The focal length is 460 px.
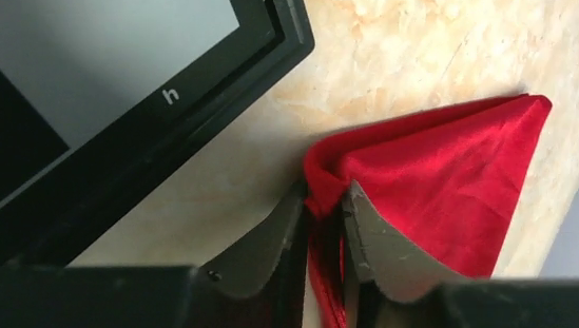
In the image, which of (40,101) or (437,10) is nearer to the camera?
(40,101)

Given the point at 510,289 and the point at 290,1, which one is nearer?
the point at 510,289

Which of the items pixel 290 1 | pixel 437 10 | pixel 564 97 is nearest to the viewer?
pixel 290 1

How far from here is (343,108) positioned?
0.503 ft

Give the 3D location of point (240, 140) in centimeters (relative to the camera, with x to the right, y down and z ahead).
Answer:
(-1.3, -0.7, 12.6)

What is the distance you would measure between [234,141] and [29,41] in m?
0.067

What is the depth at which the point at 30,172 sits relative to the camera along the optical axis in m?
0.069

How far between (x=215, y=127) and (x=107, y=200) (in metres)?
0.023

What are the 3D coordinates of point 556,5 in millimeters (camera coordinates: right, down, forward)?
(171, -101, 271)

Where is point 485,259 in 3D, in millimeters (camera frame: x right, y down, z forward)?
(124, 61, 284)

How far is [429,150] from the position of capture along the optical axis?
19.2 cm

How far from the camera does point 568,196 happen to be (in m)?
0.596

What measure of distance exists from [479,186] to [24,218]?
0.231 m

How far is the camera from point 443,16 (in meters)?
0.178

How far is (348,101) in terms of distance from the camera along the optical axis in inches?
6.05

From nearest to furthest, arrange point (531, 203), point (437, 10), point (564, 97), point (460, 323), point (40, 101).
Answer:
point (460, 323) < point (40, 101) < point (437, 10) < point (564, 97) < point (531, 203)

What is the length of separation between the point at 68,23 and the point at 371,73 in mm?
112

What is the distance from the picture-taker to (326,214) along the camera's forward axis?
0.142 meters

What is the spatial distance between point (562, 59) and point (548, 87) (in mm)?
25

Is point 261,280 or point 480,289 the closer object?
point 480,289

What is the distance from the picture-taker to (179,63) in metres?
0.079

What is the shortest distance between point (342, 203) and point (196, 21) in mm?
67

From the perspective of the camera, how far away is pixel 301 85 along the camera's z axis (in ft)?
0.442
